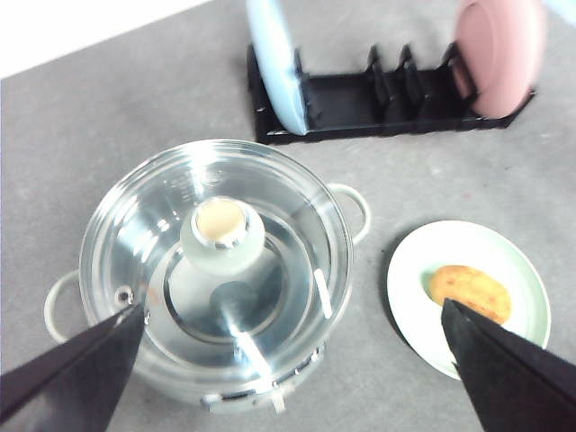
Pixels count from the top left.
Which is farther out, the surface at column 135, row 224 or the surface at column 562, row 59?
The surface at column 562, row 59 is further away.
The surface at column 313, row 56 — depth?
About 713mm from the camera.
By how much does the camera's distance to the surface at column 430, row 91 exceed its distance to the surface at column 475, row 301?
Around 203mm, I think.
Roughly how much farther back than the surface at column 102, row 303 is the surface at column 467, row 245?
225mm farther.
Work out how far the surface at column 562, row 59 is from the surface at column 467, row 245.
Close to 472mm.
